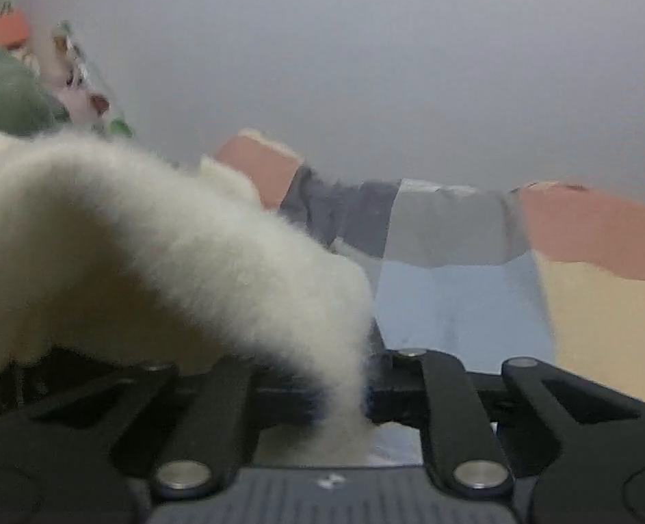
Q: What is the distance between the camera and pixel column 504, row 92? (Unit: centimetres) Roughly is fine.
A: 150 cm.
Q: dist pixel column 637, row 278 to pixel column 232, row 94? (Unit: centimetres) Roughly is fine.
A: 156 cm.
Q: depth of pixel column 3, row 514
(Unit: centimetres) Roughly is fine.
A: 4 cm.
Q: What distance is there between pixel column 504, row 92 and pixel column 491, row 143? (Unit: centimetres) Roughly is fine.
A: 18 cm.
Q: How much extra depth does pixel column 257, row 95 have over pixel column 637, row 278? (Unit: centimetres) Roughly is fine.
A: 125 cm.
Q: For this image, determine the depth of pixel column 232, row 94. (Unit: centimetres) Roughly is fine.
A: 172 cm.
